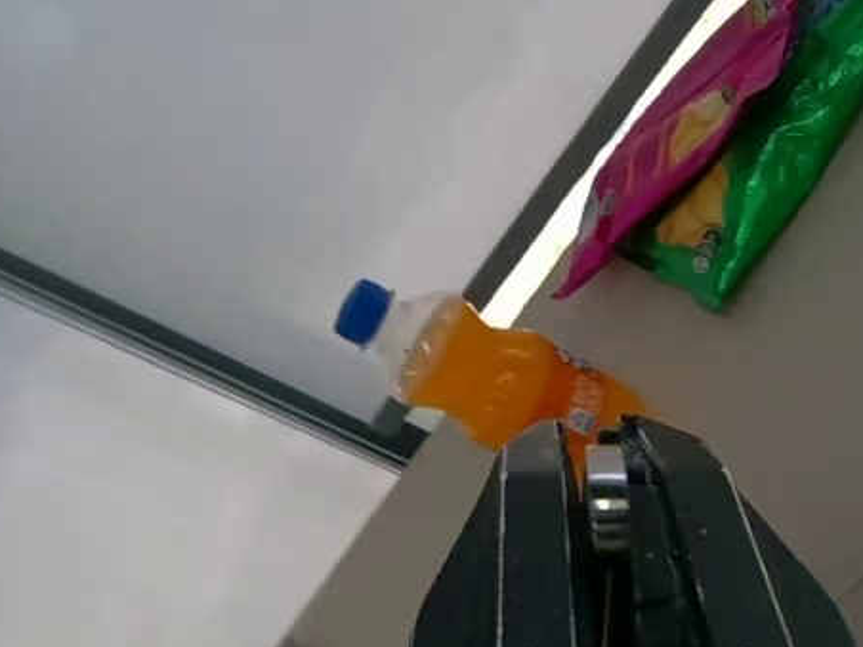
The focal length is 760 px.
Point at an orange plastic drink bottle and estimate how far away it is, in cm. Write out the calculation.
Location: (499, 380)
Opposite edges: (460, 422), (507, 328)
Apparent size = √((507 - 460)² + (422 - 328)²) = 105 px
Physical size ≈ 4.9 cm
Depth = focal length × physical size / apparent size = 760 × 4.9 / 105 = 35.5 cm
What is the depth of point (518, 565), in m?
0.066
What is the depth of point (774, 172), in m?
0.336
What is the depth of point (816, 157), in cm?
33.4
